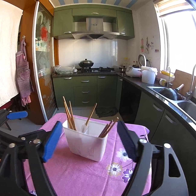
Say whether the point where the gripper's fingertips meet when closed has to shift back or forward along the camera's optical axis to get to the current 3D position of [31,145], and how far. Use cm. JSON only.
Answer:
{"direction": "back", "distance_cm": 6.5}

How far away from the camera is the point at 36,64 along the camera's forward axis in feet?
3.242

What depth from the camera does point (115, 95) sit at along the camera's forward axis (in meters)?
1.949

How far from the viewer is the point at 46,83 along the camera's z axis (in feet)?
4.685

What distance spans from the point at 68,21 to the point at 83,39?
60.7 cm

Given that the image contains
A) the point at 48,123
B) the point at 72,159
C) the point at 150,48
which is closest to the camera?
the point at 72,159

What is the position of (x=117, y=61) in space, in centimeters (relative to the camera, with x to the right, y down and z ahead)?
(50.3, -91.1, 219.3)

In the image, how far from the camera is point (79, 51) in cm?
197.9

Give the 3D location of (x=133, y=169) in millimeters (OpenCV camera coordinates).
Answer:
(144, 267, 258)

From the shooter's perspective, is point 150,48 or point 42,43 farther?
point 150,48

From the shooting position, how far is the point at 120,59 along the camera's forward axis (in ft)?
7.147

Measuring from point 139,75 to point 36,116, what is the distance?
1865mm

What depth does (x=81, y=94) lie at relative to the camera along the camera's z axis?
1.851 m

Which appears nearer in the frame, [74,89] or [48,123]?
[48,123]

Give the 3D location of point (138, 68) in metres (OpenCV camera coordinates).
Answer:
(0.654, -0.466, 1.341)

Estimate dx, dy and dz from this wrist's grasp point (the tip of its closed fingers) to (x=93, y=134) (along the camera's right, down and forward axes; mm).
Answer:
(0, 85, 173)

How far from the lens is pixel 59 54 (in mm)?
1934

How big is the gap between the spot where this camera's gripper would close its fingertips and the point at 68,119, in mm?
193

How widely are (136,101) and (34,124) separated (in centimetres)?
176.7

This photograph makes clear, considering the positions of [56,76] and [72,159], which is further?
[56,76]

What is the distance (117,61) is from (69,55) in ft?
3.880

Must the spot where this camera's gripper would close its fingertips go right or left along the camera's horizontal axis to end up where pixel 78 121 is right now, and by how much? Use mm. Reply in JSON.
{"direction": "left", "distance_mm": 53}

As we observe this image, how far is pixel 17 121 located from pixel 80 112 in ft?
4.753

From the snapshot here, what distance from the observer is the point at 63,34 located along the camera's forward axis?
1.454 m

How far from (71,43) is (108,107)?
1.741 metres

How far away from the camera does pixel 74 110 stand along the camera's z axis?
197.8cm

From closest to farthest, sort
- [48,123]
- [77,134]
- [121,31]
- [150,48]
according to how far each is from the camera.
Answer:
[77,134] → [48,123] → [150,48] → [121,31]
